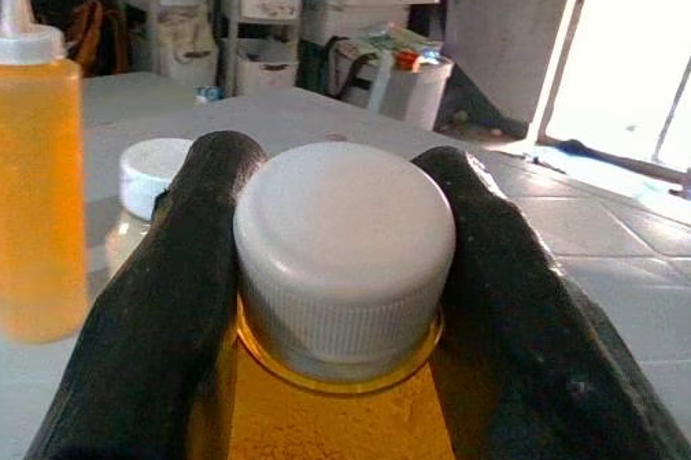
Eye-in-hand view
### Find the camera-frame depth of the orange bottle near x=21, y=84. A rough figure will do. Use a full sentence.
From the lens, the orange bottle near x=21, y=84 is about 25cm away.

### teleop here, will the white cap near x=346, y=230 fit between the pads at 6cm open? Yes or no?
yes

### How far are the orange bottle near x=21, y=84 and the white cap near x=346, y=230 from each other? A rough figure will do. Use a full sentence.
A string stretched from the orange bottle near x=21, y=84 to the white cap near x=346, y=230 would measure 22cm.

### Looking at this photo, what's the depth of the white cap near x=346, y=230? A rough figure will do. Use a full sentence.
Looking through the camera, the white cap near x=346, y=230 is about 7cm away.

